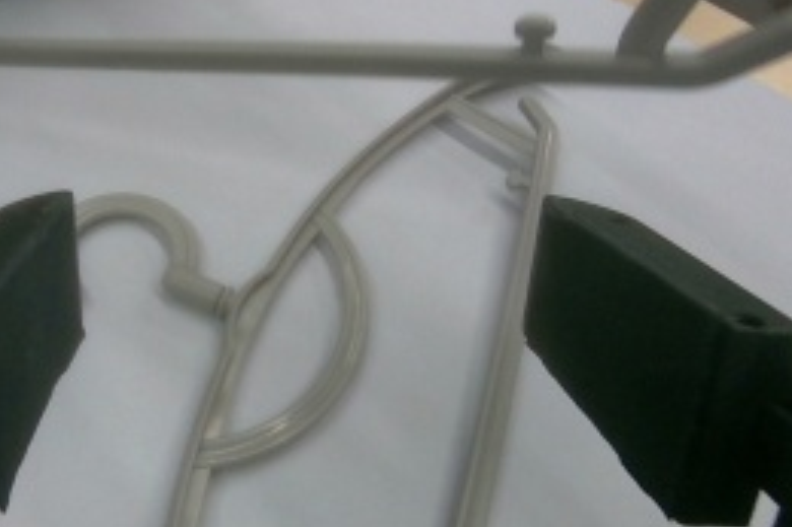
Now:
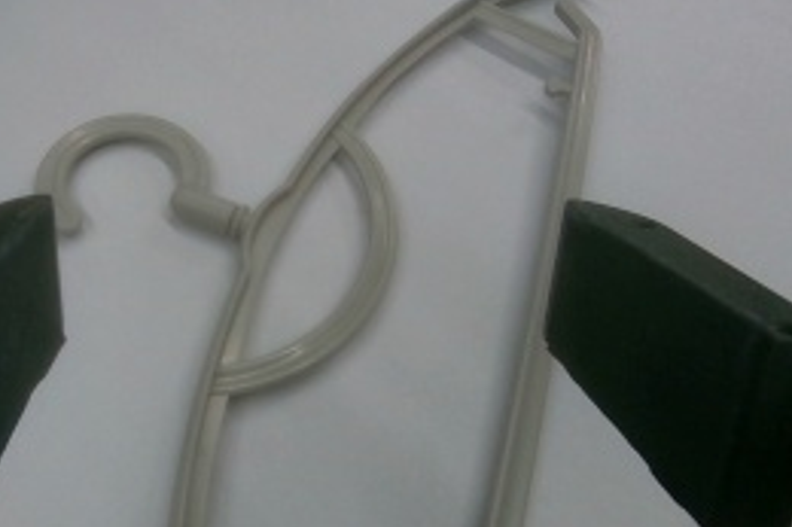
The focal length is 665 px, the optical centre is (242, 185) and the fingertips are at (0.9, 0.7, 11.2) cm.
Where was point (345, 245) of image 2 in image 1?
[321, 325]
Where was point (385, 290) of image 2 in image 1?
[356, 371]
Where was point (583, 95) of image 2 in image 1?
[541, 190]
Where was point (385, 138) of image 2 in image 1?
[360, 224]
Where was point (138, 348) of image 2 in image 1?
[129, 421]
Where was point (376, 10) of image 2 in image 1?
[356, 98]
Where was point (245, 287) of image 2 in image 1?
[228, 364]
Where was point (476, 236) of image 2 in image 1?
[441, 319]
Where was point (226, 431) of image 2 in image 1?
[206, 503]
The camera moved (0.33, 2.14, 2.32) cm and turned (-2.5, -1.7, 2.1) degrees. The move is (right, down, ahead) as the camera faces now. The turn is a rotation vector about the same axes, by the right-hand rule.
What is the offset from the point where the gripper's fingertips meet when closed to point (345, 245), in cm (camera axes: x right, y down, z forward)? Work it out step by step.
Match in image 1: (321, 325)
Lens distortion: small
Without the rotation = (321, 325) rotated by (2.5, 1.7, -2.1) degrees = (345, 292)
Disparity in y = 292 - 245 = 47 px
Pixels from centre = 292 - 185 = 107 px
Depth = (focal length * move down - pixels from centre * move ahead) / disparity = (665 * 2.14 - 107 * 2.32) / 47 = (1423.1 - 248.24) / 47 = 1174.86 / 47 = 25.0 cm
Right of the camera = (x - centre x) * depth / focal length = (345 - 242) * 25.0 / 665 = 3.9 cm
Down from the camera = (y - centre y) * depth / focal length = (245 - 185) * 25.0 / 665 = 2.3 cm
From the fingertips = (right, down, depth) - fingertips = (3.9, 2.3, 25.0) - (0.9, 0.7, 11.2) = (3.0, 1.6, 13.8) cm
If I closed now, would that point be between the fingertips? no
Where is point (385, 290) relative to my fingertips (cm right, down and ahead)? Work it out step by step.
Match in image 1: (356, 371)
Lens distortion: small
Without the rotation = (356, 371) rotated by (2.5, 1.7, -2.1) degrees = (381, 336)
Disparity in y = 336 - 290 = 46 px
Pixels from centre = 336 - 185 = 151 px
Depth = (focal length * move down - pixels from centre * move ahead) / disparity = (665 * 2.14 - 151 * 2.32) / 46 = (1423.1 - 350.32) / 46 = 1072.78 / 46 = 23.3 cm
Right of the camera = (x - centre x) * depth / focal length = (385 - 242) * 23.3 / 665 = 5.0 cm
Down from the camera = (y - centre y) * depth / focal length = (290 - 185) * 23.3 / 665 = 3.7 cm
From the fingertips = (right, down, depth) - fingertips = (5.0, 3.7, 23.3) - (0.9, 0.7, 11.2) = (4.1, 3.0, 12.1) cm
If I closed now, would that point be between the fingertips? no
